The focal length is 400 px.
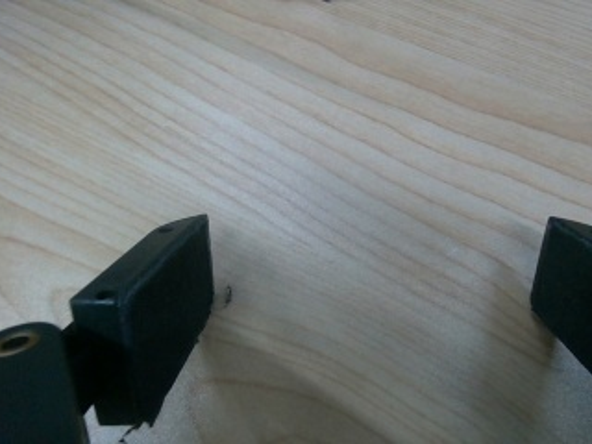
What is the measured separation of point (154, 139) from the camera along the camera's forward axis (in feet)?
0.430

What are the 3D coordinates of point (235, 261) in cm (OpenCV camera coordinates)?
(-1.6, 1.1, 11.0)

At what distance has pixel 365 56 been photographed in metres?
0.141

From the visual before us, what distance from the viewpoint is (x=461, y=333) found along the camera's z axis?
3.76 inches

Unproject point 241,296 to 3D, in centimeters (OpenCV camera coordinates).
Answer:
(-1.4, 1.9, 10.5)

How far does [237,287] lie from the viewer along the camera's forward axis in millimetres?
107

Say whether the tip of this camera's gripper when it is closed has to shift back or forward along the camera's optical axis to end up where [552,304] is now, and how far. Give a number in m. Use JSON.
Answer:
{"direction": "back", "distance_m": 0.031}

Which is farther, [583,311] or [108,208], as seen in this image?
[108,208]

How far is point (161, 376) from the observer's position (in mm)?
73

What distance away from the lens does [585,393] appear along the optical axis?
87mm

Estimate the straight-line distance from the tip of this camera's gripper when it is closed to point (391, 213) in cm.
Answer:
1.2

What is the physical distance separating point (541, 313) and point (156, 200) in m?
0.108

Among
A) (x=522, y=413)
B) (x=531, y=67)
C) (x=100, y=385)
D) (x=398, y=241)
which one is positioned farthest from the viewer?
(x=531, y=67)

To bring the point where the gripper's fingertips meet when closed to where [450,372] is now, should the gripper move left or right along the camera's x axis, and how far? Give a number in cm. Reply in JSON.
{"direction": "right", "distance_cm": 1.7}

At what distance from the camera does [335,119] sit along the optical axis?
129mm

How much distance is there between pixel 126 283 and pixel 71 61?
12.1 centimetres

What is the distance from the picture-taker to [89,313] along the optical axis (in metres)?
0.063

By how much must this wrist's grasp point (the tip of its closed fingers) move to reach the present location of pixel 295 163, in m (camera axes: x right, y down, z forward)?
(-0.019, -0.024, 0.011)

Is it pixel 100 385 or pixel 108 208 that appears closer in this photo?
pixel 100 385

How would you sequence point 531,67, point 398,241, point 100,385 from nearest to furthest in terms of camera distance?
point 100,385 < point 398,241 < point 531,67

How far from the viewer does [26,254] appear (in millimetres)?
117

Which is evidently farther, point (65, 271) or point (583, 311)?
point (65, 271)

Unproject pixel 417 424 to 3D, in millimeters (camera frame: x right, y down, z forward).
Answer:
(27, 46, 88)

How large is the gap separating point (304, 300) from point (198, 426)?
0.122ft

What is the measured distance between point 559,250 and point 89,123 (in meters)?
0.139

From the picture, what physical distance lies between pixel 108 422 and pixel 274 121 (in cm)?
9.3

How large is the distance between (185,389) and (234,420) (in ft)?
0.045
